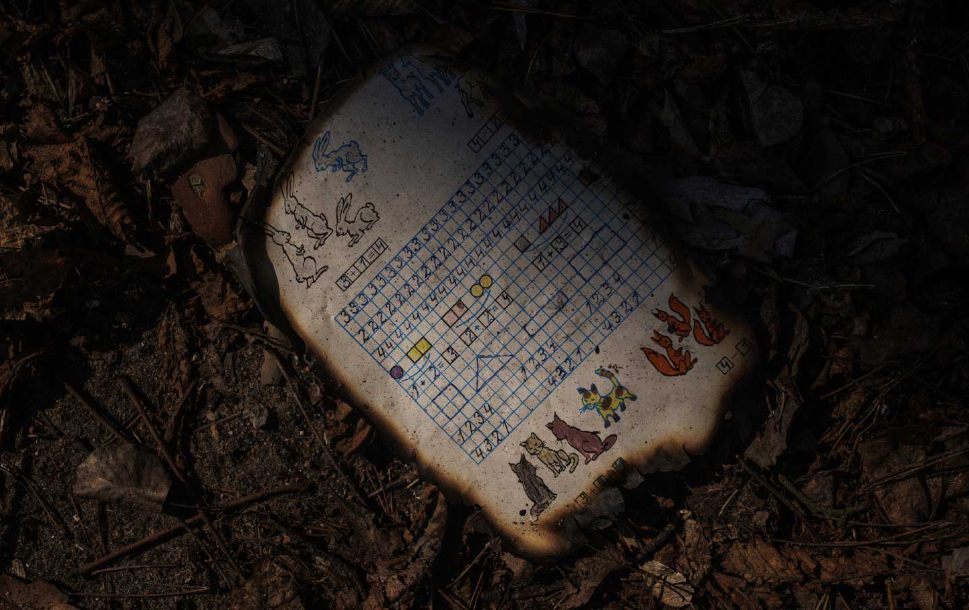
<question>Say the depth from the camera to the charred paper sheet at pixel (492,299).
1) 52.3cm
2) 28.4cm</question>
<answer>2) 28.4cm</answer>
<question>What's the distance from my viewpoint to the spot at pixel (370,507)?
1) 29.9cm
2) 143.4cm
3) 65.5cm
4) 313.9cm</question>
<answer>1) 29.9cm</answer>
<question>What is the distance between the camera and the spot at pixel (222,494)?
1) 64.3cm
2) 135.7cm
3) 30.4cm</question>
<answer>3) 30.4cm</answer>
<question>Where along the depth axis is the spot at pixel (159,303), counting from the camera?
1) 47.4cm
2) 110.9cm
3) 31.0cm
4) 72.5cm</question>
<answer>3) 31.0cm</answer>
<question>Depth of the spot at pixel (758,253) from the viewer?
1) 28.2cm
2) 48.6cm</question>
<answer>1) 28.2cm</answer>
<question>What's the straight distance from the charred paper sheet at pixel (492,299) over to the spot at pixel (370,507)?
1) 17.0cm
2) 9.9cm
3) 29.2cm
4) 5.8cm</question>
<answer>2) 9.9cm</answer>
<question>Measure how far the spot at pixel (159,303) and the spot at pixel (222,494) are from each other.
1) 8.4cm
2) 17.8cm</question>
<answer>1) 8.4cm</answer>
